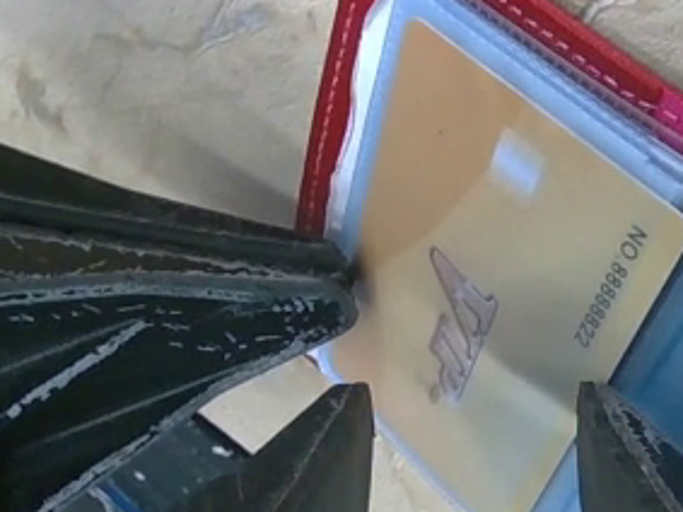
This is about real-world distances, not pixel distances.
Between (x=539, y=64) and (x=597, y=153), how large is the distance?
1.6 cm

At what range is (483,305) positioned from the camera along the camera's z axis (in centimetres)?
15.7

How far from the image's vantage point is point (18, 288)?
0.465 ft

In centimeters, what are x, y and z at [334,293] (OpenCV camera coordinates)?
(-0.1, 0.7, 16.9)

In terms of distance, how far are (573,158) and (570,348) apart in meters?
0.03

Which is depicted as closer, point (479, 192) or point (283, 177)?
point (479, 192)

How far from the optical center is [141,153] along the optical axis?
0.23m

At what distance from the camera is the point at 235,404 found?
25.3cm

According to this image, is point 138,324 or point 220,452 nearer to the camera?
point 138,324

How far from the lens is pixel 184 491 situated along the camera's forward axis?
0.29 m

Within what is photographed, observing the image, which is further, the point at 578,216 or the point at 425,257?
the point at 425,257

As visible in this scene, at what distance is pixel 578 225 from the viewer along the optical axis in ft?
0.45

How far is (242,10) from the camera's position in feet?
0.62

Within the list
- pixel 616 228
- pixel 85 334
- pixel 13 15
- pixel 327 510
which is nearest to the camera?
pixel 327 510

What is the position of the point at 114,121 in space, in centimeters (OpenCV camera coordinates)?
(-5.3, -3.2, 23.9)

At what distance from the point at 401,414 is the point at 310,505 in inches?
3.62

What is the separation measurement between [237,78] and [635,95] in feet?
0.30

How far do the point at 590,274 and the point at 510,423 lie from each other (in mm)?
38

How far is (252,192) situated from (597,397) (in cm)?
10.1

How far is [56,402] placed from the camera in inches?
6.64

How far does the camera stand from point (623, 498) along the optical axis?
0.307ft

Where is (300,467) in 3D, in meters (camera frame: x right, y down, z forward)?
(-0.004, 0.023, 0.105)

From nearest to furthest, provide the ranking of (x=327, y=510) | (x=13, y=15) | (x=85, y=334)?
(x=327, y=510)
(x=85, y=334)
(x=13, y=15)
